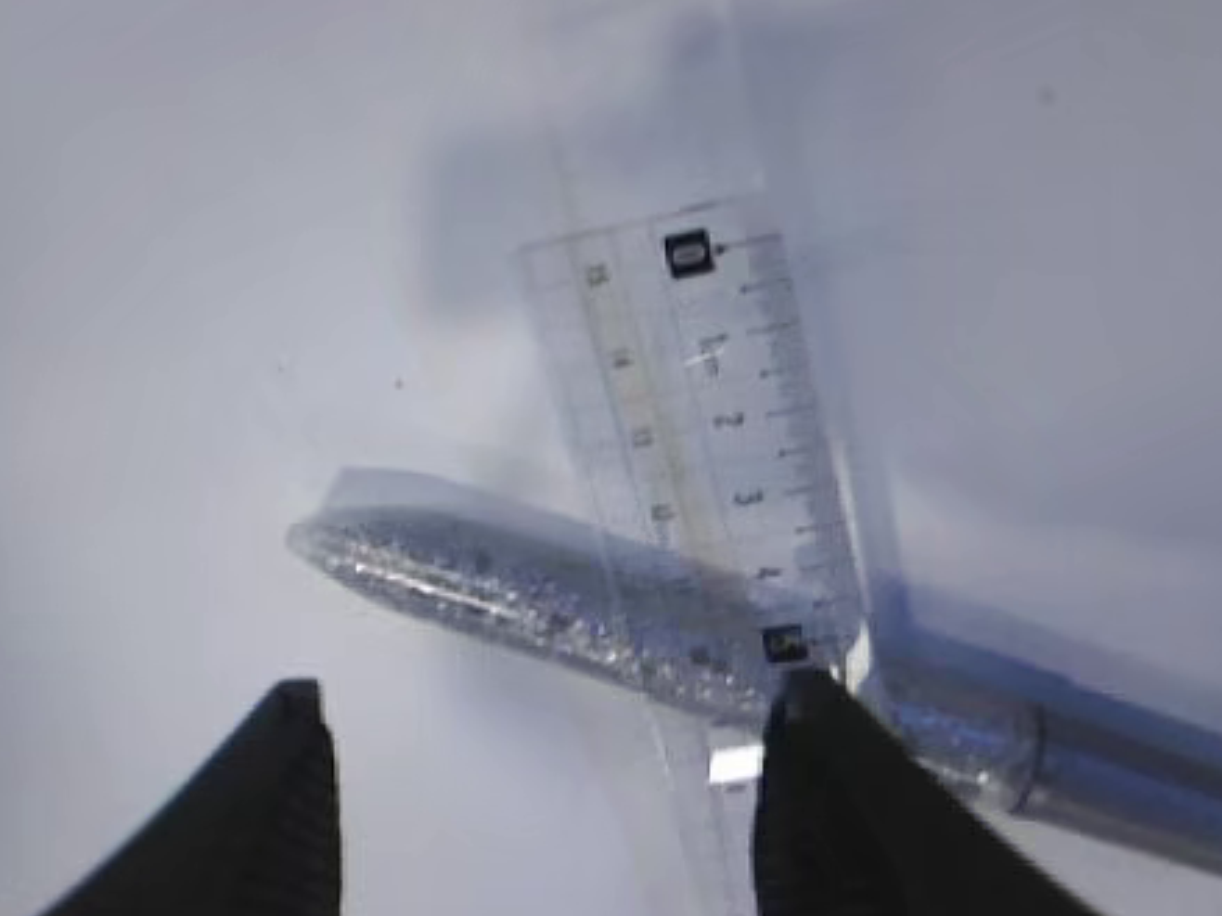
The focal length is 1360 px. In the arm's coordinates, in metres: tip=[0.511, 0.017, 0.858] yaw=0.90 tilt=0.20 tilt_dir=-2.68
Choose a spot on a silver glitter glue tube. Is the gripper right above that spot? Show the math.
Silver glitter glue tube: pixel (574, 597)
Spot straight below the gripper: (617, 459)
Gap right in the picture ≈ -0.004 m
Gap up in the picture ≈ -0.019 m
Picture right, in the arm's axes = (cos(yaw), sin(yaw)) = (cos(0.90), sin(0.90)) = (0.622, 0.783)
Picture up, in the arm's axes = (-sin(yaw), cos(yaw)) = (-0.783, 0.622)
Move = gap right × picture right + gap up × picture up = -0.004 × (0.622, 0.783) + (-0.019) × (-0.783, 0.622) = (0.012, -0.015) m
New position = tip + move = (0.511, 0.017) + (0.012, -0.015) = (0.523, 0.002) m
Distance to move = √(0.012² + (-0.015)²) = 0.019 m
Lined up (within 0.02 m)? 0.019 < 0.02, so yes
